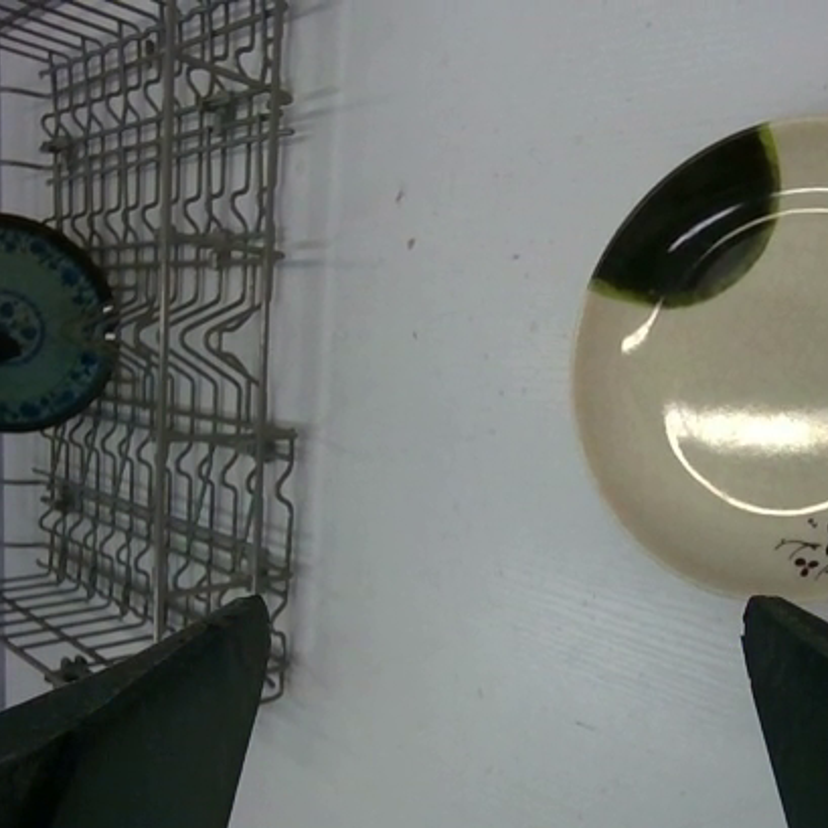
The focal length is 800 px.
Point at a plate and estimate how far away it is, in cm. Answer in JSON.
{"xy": [822, 345], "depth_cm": 25.1}
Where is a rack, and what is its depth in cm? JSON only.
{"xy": [158, 505], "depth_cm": 48.5}
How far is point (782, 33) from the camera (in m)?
0.28
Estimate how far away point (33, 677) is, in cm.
76.6
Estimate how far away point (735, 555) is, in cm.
26.2
